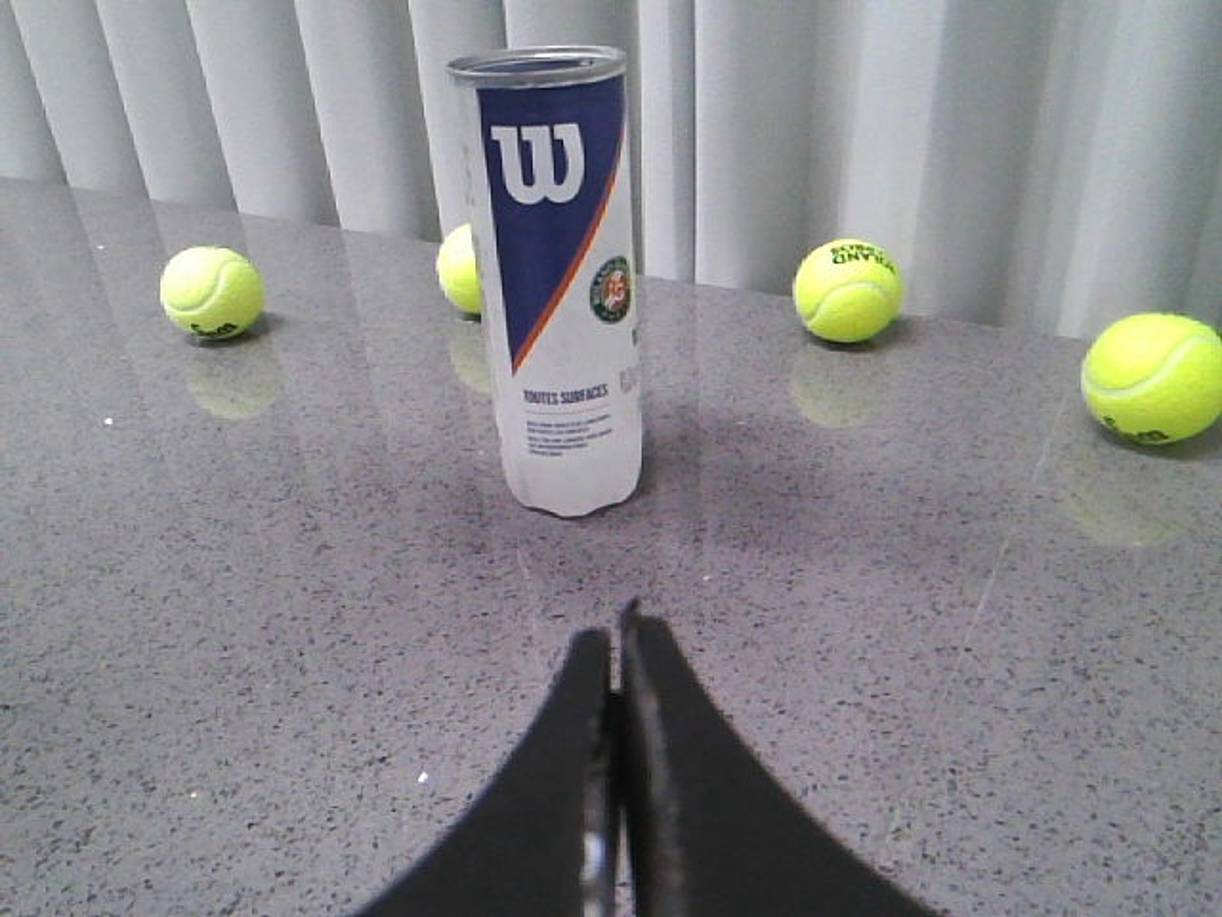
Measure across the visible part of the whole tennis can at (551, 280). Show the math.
True span ≈ 6.6 cm
Edge pixels: (484, 290), (632, 270)
Span in the image = √((632 − 484)² + (290 − 270)²) = 149 px
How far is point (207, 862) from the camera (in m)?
0.31
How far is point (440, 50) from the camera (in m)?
0.78
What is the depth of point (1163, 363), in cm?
46.9
